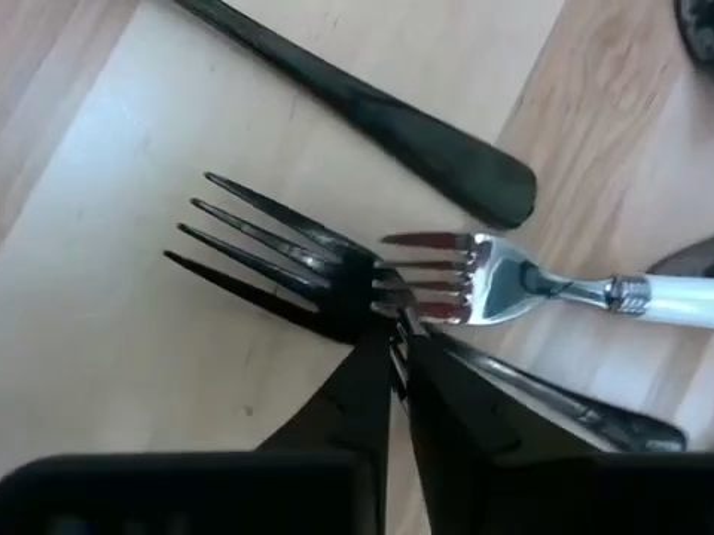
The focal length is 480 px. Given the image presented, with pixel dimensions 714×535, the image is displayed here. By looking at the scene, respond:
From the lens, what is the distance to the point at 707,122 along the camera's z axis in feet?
0.492

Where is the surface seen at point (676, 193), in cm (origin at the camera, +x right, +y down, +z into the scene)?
(9.8, -2.3, 14.8)

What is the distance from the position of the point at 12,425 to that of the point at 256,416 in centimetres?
4.9

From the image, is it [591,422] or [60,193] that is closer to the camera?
[60,193]

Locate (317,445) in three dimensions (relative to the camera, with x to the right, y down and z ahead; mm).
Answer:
(-5, 22, 59)

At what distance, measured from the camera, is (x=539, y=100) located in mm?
130

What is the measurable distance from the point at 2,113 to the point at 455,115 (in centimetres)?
9.9

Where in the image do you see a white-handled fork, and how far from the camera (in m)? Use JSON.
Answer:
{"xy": [705, 299], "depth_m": 0.144}

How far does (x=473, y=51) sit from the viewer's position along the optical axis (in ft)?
0.402

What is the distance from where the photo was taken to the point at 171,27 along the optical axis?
0.100 meters

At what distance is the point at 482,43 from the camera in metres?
0.123

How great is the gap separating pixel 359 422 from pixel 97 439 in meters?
0.068

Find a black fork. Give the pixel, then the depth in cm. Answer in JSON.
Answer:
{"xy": [271, 241], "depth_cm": 10.9}

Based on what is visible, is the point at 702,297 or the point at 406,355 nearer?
the point at 406,355

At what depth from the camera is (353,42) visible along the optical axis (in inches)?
4.43

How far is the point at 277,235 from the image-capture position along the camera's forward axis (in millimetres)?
109

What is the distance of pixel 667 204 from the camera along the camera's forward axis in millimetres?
147

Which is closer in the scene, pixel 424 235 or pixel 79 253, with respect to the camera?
pixel 79 253
